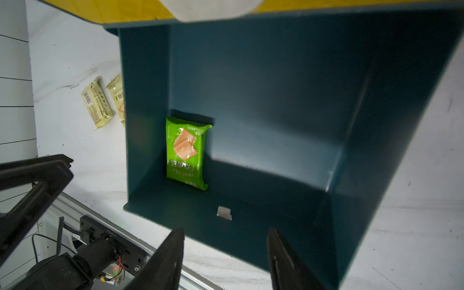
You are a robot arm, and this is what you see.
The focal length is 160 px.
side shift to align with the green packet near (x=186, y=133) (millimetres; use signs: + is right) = -47
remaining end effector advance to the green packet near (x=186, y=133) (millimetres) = 102
